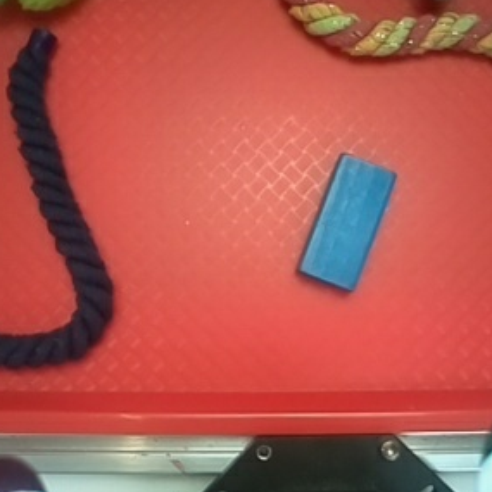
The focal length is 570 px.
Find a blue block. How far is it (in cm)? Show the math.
Position in the image: (354, 204)
Edges: (325, 282), (369, 164)
Size in pixels = sqrt((369 - 325)^2 + (282 - 164)^2) = 126 px
Physical size ≈ 6.0 cm
Depth = focal length * physical size / size in pixels = 570 * 6.0 / 126 = 27.1 cm
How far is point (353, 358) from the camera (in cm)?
27.9
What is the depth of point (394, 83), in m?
0.286
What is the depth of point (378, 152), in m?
0.285
